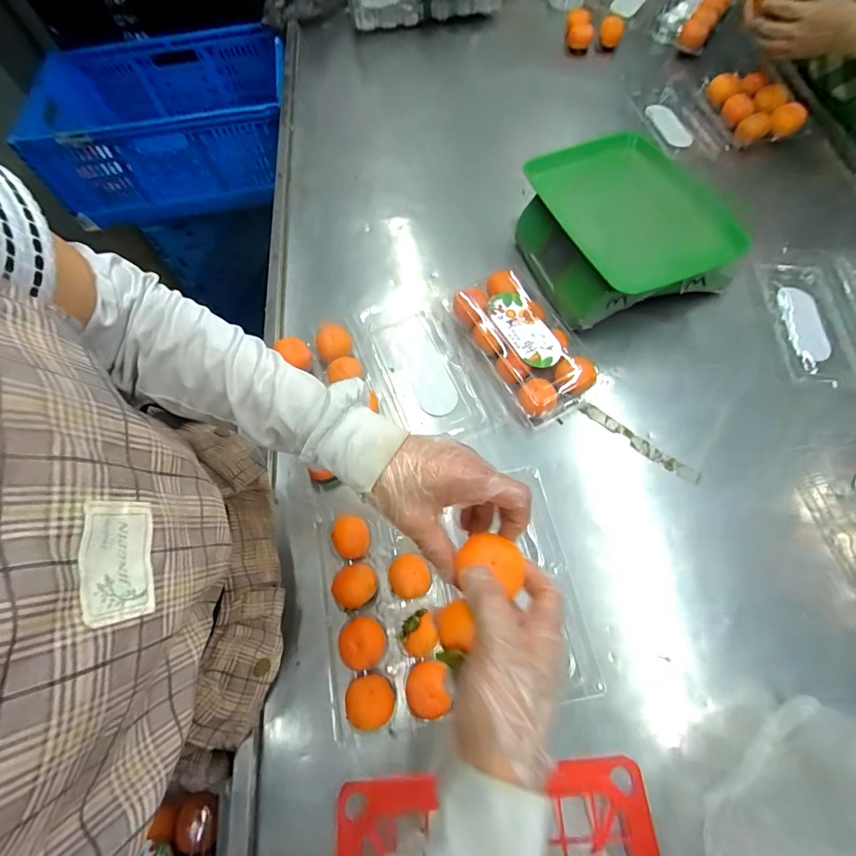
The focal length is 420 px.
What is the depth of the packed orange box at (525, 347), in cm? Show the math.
Edge pixels: (487, 277), (575, 403)
Actual size ≈ 23.0 cm
Size in pixels = √((575 - 487)² + (403 - 277)²) = 154 px
Distance from the camera = focal length × actual size / size in pixels = 420 × 23.0 / 154 = 62.7 cm
